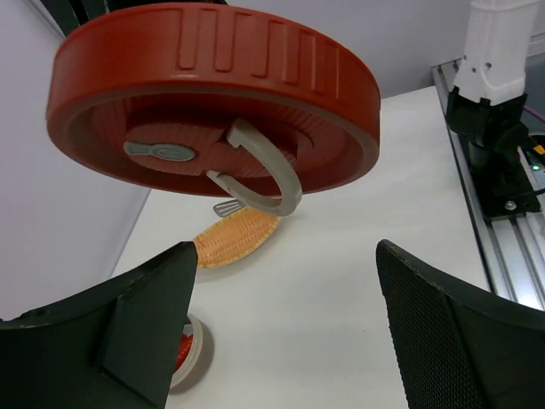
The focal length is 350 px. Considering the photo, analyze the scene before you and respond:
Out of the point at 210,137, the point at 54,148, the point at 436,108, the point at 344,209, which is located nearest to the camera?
the point at 210,137

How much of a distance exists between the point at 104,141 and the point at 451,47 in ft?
2.55

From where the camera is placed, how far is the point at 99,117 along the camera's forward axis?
0.11 m

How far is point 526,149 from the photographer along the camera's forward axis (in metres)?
0.52

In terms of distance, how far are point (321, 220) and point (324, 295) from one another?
0.461 feet

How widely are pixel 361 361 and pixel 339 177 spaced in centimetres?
36.5

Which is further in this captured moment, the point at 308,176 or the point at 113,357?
the point at 308,176

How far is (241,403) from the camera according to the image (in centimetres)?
46.9

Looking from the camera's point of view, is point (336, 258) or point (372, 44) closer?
point (336, 258)

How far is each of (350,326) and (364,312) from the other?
0.03 m

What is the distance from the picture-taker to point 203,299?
0.61 metres

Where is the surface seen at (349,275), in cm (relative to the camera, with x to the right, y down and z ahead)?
(11.6, 10.6, 51.9)

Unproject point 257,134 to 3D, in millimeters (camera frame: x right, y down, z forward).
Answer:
(-5, -22, 112)

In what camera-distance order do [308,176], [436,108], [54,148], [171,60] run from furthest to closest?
1. [54,148]
2. [436,108]
3. [308,176]
4. [171,60]

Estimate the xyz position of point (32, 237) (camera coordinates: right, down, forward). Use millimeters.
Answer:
(-436, 61, 635)

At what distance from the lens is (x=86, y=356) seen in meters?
0.07

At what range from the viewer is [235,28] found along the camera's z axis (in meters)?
0.08

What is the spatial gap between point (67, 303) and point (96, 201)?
2.517 ft

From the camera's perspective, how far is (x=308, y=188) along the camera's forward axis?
0.17 m

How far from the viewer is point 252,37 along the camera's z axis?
0.262ft

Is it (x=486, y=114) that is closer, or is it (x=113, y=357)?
(x=113, y=357)

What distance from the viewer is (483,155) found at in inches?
18.83

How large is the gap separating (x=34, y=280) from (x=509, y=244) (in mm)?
766
